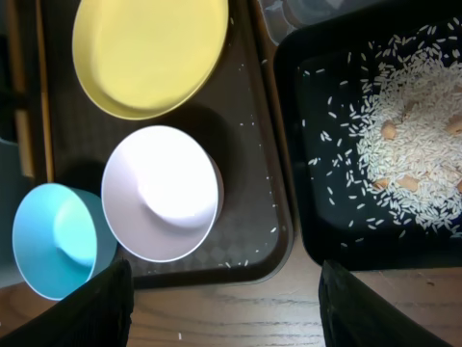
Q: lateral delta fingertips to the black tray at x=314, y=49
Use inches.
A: Right: 3.0 in.
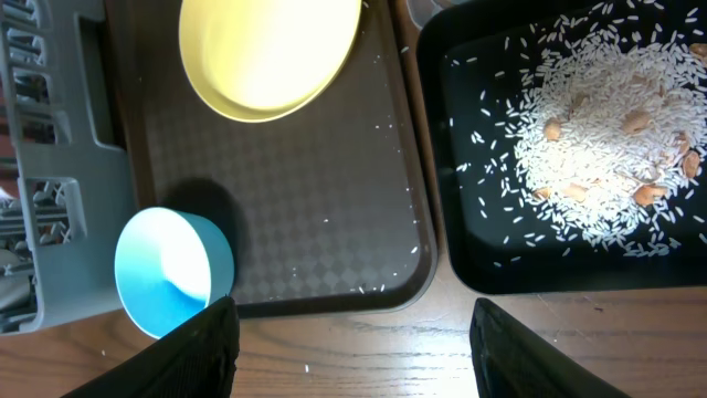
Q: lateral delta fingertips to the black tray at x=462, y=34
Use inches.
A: Right: 3.1 in.
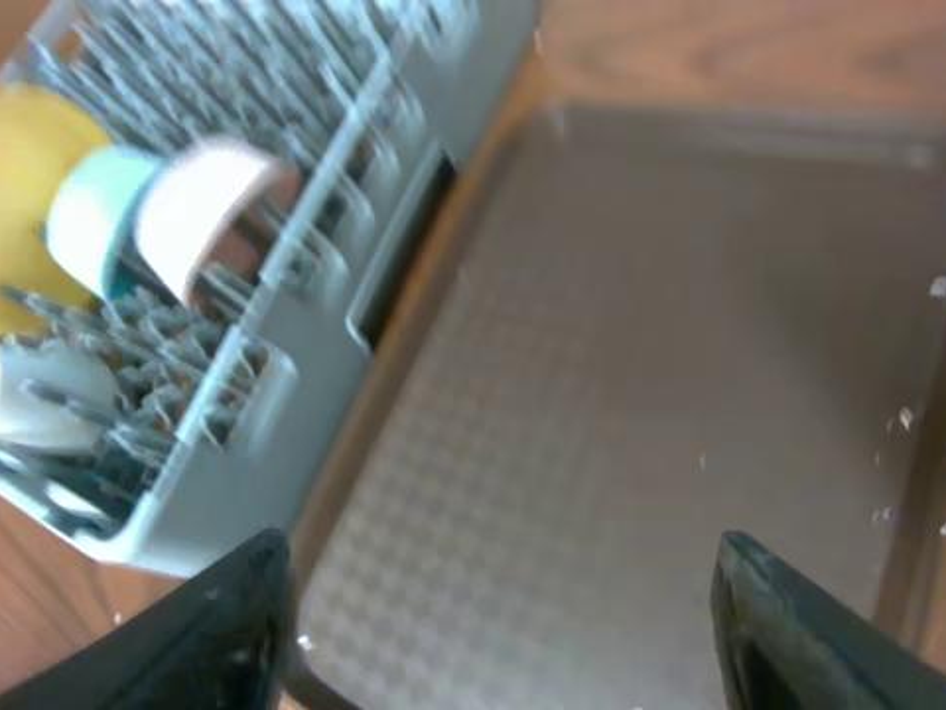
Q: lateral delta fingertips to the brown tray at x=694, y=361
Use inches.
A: Right: 4.1 in.
